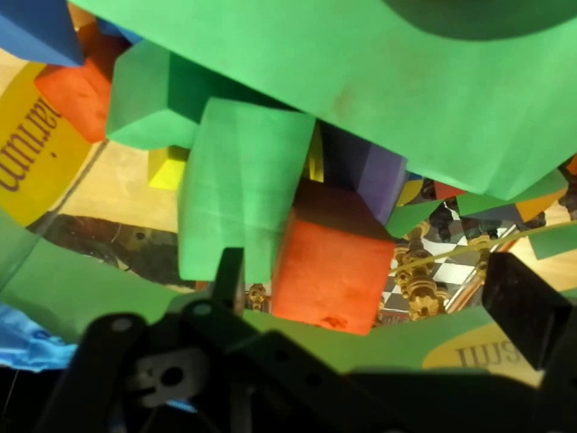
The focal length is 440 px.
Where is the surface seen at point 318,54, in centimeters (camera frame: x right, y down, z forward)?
(0.8, -4.3, 11.6)

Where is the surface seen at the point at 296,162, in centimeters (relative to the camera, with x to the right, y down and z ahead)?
(0.3, -1.9, 15.7)

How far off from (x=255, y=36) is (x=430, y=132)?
60 mm

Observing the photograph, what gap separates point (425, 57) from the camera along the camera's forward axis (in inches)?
4.58

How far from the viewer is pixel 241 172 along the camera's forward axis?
15.6 cm

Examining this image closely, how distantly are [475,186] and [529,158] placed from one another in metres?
0.02

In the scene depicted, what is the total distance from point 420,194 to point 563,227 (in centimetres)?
7.8

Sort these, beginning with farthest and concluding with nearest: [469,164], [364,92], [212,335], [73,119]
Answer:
[73,119], [469,164], [364,92], [212,335]

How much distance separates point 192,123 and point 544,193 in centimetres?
15.3

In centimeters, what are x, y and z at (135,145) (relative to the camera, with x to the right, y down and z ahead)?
(-6.2, -2.9, 17.9)

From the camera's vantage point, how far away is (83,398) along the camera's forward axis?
0.08m

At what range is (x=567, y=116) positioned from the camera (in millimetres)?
130

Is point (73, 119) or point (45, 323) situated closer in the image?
point (45, 323)

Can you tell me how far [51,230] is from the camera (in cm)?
19.0

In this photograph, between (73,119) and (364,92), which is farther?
(73,119)

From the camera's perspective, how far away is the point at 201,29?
0.11 metres

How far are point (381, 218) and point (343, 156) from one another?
0.04 m

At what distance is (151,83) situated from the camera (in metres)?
0.16

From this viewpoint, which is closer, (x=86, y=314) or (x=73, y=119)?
(x=86, y=314)

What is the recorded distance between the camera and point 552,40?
113 millimetres

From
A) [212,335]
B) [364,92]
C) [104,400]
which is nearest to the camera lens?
[104,400]

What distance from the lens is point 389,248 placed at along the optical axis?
0.15 metres

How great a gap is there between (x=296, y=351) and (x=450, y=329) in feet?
0.34
